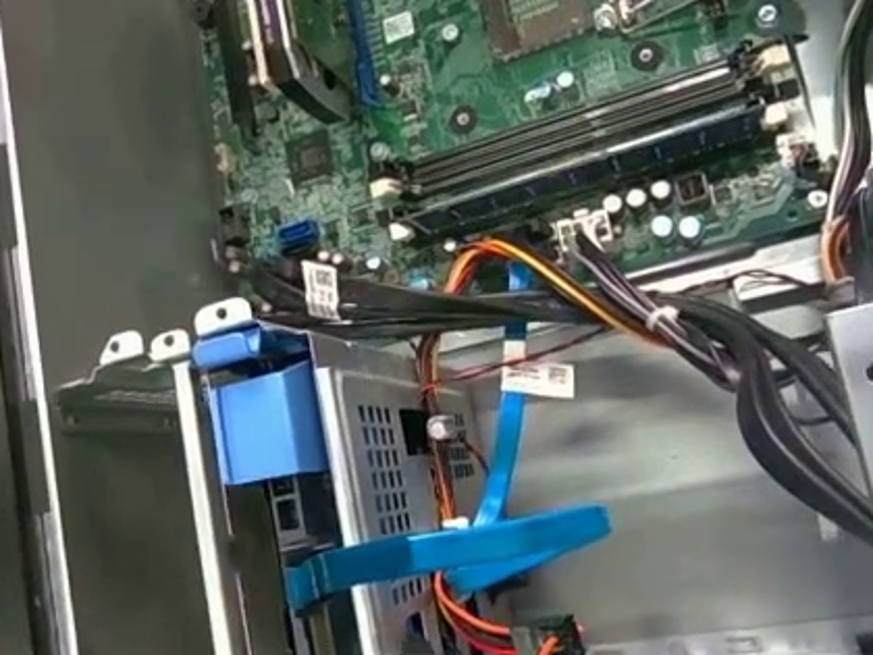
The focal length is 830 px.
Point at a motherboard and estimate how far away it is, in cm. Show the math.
Location: (539, 57)
Opposite edges: (208, 76), (797, 76)
Span in pixels = 797 - 208 = 589 px
True span ~ 25.8 cm
Distance = focal length * true span / span in pixels = 830 * 25.8 / 589 = 36.4 cm
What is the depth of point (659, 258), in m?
0.31
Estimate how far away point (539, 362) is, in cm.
28.7
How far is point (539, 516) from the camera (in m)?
0.18
